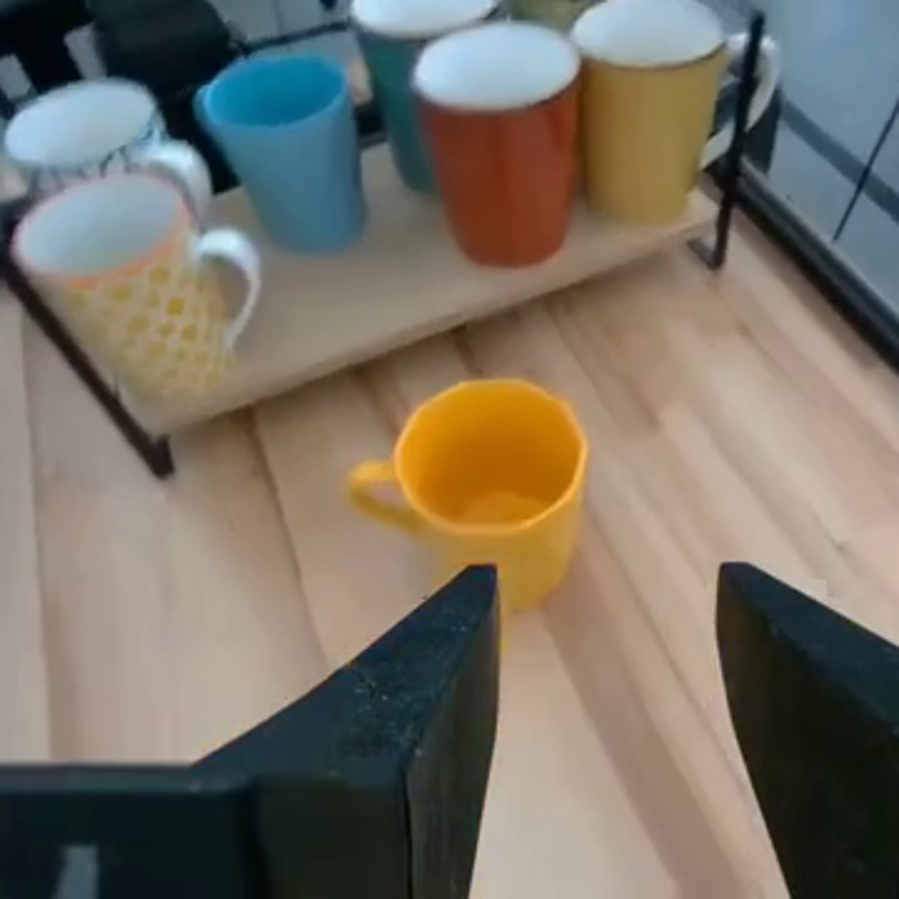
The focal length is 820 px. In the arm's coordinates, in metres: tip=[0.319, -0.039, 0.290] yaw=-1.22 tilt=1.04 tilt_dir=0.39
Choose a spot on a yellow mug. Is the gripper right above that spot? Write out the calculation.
Yellow mug: at (653, 101)
Going straight down, the gripper lands: below the picture
Gap right in the picture ≈ 0.044 m
Gap up in the picture ≈ 0.395 m
Picture right, in the arm's axes = (cos(yaw), sin(yaw)) = (cos(-1.22), sin(-1.22)) = (0.344, -0.939)
Picture up, in the arm's axes = (-sin(yaw), cos(yaw)) = (0.939, 0.344)
Move = gap right × picture right + gap up × picture up = 0.044 × (0.344, -0.939) + 0.395 × (0.939, 0.344) = (0.386, 0.095) m
Target = tip + move = (0.319, -0.039) + (0.386, 0.095) = (0.705, 0.056) m
Distance to move = √(0.386² + 0.095²) = 0.398 m
Lined up (within 0.02 m)? 0.398 ≥ 0.02, so no
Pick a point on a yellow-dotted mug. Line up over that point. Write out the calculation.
Yellow-dotted mug: at (148, 270)
Going straight down, the gripper lands: below the picture
Gap right in the picture ≈ -0.208 m
Gap up in the picture ≈ 0.257 m
Picture right, in the arm's axes = (cos(yaw), sin(yaw)) = (cos(-1.22), sin(-1.22)) = (0.344, -0.939)
Picture up, in the arm's axes = (-sin(yaw), cos(yaw)) = (0.939, 0.344)
Move = gap right × picture right + gap up × picture up = -0.208 × (0.344, -0.939) + 0.257 × (0.939, 0.344) = (0.170, 0.284) m
Target = tip + move = (0.319, -0.039) + (0.170, 0.284) = (0.489, 0.245) m
Distance to move = √(0.170² + 0.284²) = 0.331 m
Lined up before the move (within 0.02 m)? 0.331 ≥ 0.02, so no
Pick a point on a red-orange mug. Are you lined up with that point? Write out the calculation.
Red-orange mug: at (495, 131)
Going straight down, the gripper lands: below the picture
Gap right in the picture ≈ -0.044 m
Gap up in the picture ≈ 0.358 m
Picture right, in the arm's axes = (cos(yaw), sin(yaw)) = (cos(-1.22), sin(-1.22)) = (0.344, -0.939)
Picture up, in the arm's axes = (-sin(yaw), cos(yaw)) = (0.939, 0.344)
Move = gap right × picture right + gap up × picture up = -0.044 × (0.344, -0.939) + 0.358 × (0.939, 0.344) = (0.321, 0.164) m
Target = tip + move = (0.319, -0.039) + (0.321, 0.164) = (0.640, 0.125) m
Distance to move = √(0.321² + 0.164²) = 0.360 m
Lined up (within 0.02 m)? 0.360 ≥ 0.02, so no
